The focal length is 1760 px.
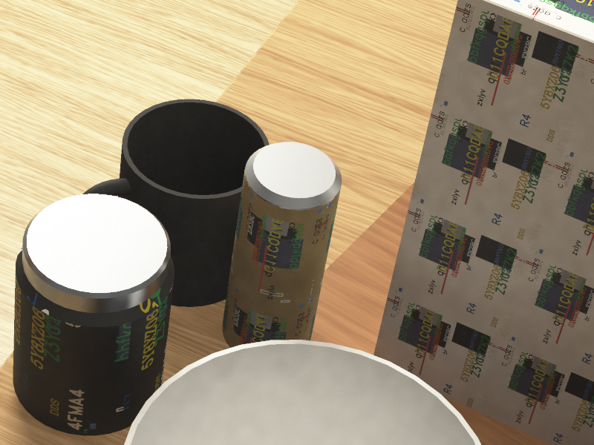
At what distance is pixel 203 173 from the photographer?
1.09m

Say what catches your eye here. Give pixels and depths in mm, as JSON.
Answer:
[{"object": "can", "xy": [281, 244], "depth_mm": 953}]

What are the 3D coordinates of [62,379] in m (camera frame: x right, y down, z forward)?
(-0.125, 0.083, 0.935)

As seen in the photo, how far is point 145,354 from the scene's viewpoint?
939mm

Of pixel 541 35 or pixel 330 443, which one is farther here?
pixel 330 443

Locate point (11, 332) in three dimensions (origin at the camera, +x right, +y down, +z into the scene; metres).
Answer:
(-0.302, 0.117, 1.860)

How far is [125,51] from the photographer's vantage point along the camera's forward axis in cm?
222.1

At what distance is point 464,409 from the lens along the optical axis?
3.351 feet

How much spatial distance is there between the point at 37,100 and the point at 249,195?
4.028 feet

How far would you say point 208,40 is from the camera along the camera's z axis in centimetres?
225.9

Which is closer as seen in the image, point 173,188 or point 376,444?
point 376,444

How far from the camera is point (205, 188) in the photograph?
1.10m

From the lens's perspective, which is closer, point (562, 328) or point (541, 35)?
point (541, 35)

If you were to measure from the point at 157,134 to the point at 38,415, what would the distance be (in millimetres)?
193

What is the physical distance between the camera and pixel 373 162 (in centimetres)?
116.7

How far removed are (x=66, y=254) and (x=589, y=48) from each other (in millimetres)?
287

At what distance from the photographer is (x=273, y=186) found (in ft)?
3.08

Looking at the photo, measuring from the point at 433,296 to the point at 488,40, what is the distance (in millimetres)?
179
